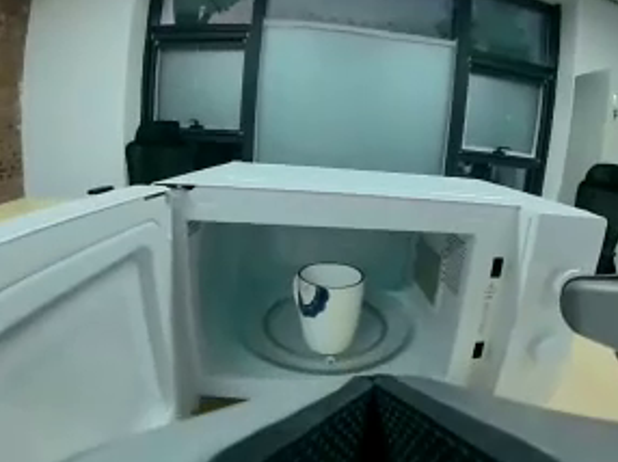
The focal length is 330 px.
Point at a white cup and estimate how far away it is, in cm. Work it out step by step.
Position in the image: (327, 309)
Opposite edges: (297, 309), (361, 309)
Size in pixels = 361 - 297 = 64 px
Physical size ≈ 7.3 cm
Distance from the camera = focal length · physical size / size in pixels = 330 · 7.3 / 64 = 37.6 cm
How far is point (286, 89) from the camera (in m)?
2.42
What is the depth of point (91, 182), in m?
2.17
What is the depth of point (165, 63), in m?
2.32
